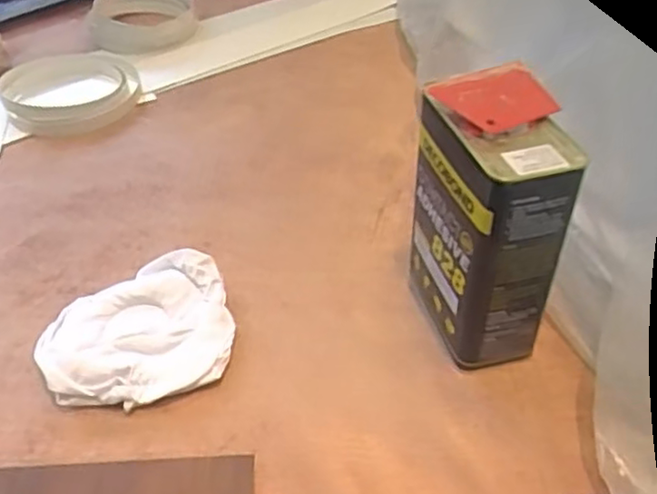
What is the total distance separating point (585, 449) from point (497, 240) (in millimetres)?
218

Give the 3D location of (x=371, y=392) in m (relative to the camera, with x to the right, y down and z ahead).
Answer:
(0.043, 0.145, 0.671)

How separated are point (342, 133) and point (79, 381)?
0.522m

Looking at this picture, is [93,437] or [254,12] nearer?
[93,437]

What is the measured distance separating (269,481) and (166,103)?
65.9 centimetres

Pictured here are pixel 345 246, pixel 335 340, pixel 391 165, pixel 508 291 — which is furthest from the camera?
pixel 391 165

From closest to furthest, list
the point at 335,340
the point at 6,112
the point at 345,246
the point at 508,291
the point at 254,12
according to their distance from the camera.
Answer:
the point at 508,291 → the point at 335,340 → the point at 345,246 → the point at 6,112 → the point at 254,12

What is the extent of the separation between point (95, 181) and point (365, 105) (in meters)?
0.417

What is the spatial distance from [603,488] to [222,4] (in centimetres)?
108.4

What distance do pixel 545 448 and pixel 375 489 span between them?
16.4 centimetres

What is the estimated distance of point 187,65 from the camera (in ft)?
3.921

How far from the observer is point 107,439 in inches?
25.16

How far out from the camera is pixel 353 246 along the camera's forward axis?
0.840 meters

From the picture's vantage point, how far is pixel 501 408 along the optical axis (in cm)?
65.1

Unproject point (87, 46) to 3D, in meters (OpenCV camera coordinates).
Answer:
(-0.430, -0.357, 1.200)

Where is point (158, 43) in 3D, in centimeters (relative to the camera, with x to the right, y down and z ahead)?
(-30.4, -36.3, 120.0)

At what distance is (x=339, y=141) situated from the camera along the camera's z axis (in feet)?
3.222

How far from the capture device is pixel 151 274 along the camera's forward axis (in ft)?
2.479

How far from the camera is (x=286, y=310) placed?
757 millimetres

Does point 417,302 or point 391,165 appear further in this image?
point 391,165

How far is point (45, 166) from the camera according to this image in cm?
96.9

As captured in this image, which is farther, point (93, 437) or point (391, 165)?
point (391, 165)

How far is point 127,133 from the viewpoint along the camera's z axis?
100.6 cm
